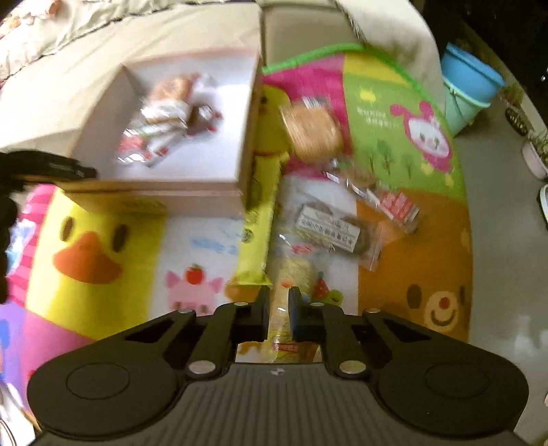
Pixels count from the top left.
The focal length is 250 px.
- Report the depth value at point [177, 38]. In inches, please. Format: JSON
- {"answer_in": 18.1}
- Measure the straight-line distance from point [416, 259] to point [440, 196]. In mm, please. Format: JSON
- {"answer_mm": 94}
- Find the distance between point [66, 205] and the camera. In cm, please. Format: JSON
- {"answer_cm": 24.0}
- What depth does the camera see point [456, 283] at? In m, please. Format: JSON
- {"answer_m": 0.227}
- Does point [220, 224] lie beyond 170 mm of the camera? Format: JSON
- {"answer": true}
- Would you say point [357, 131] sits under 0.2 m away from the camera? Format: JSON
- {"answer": false}
